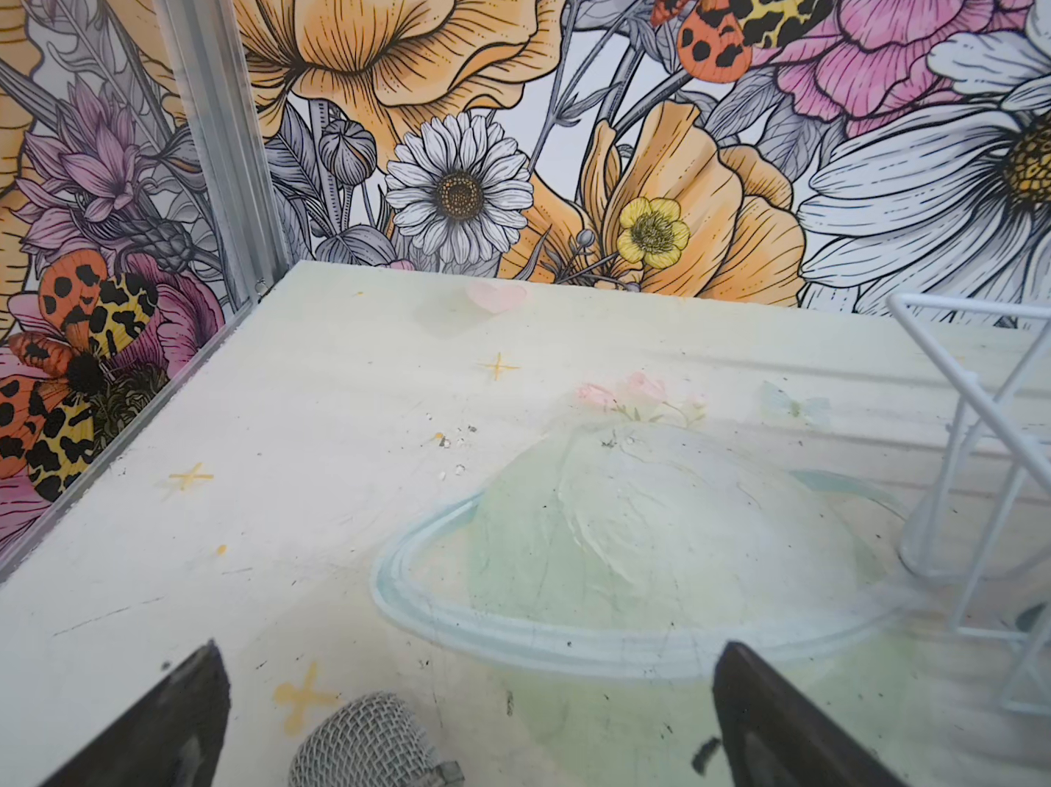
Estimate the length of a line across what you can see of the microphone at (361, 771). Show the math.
True size ≈ 4.8 cm
Edge pixels: (290, 771), (460, 771)
Apparent size = 460 − 290 = 170 px
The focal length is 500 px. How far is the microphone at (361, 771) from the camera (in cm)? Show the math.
Depth = focal length × true size / apparent size = 500 × 4.8 / 170 = 14.1 cm
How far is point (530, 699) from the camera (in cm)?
19.1
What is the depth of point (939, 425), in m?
0.309
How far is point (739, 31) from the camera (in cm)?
33.5
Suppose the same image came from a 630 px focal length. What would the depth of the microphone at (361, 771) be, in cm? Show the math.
Depth = focal length × true size / apparent size = 630 × 4.8 / 170 = 17.8 cm
